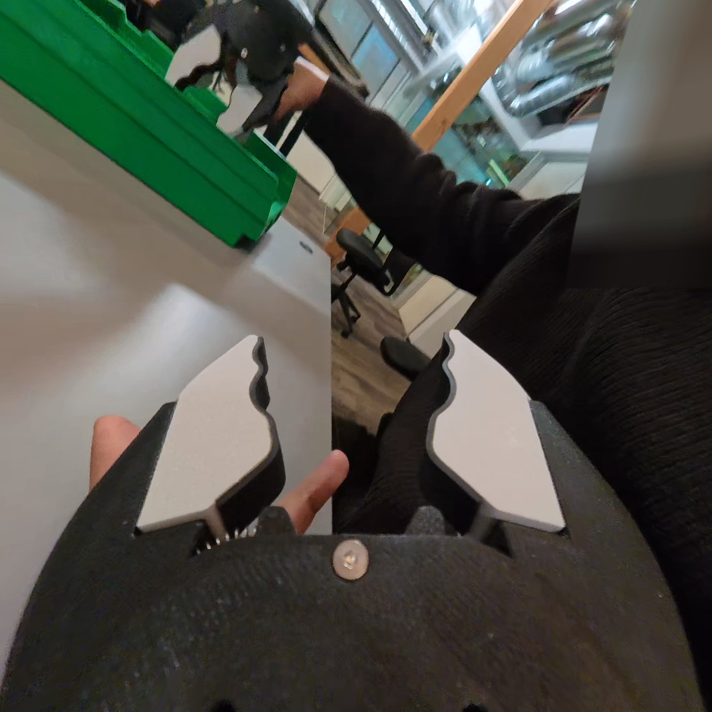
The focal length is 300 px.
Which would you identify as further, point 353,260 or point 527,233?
point 353,260

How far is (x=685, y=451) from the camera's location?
0.565 feet

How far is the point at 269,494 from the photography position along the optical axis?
7.3cm

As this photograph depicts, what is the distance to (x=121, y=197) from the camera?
0.945 ft

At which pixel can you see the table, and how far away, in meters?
(96, 308), 0.189 meters

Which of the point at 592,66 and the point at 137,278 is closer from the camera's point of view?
the point at 137,278

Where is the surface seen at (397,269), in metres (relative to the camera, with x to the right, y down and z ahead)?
(0.293, -0.611, 2.116)

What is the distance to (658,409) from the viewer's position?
0.191 m

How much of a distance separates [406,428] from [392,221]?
1.012 ft

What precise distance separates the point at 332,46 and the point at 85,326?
1790mm

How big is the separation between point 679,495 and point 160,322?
13.58 inches

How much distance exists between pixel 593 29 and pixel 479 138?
3.036 meters

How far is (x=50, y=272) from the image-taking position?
0.184m

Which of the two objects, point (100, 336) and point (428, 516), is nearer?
point (428, 516)

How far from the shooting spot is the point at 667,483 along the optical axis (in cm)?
17.5

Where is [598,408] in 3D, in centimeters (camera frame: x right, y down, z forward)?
(18.2, 3.9, 22.4)

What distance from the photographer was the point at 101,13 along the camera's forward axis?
368mm

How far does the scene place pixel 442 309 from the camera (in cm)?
325.1
